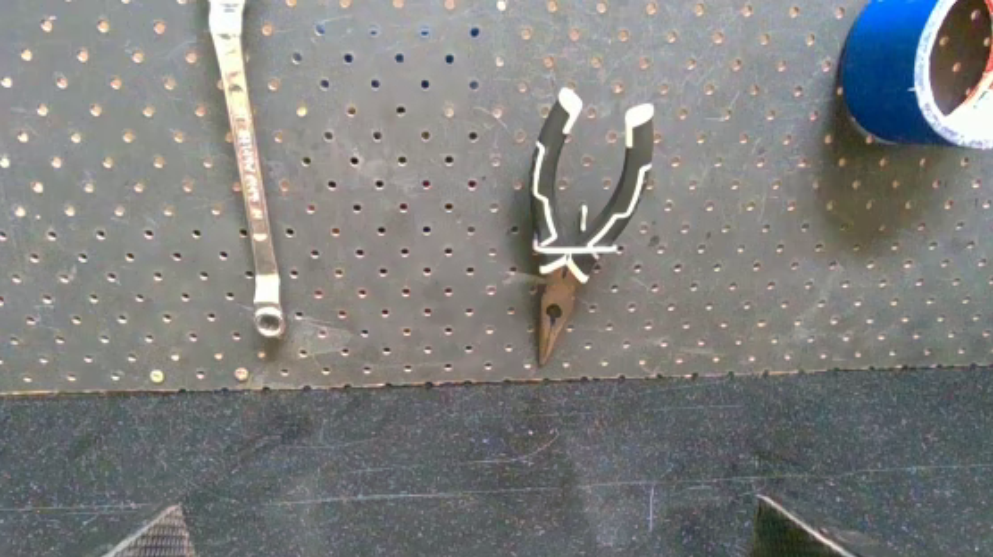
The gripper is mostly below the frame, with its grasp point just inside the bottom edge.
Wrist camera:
Input: Should the gripper go up or down in the onboard camera view so it's aimed squarely at the tape roll?
Output: up
Input: Is the silver wrench within a radius of 36 cm around the gripper fingertips?
Output: yes
Input: In the approach direction, what's the distance between the fingertips and the tape roll?
Output: roughly 28.8 cm
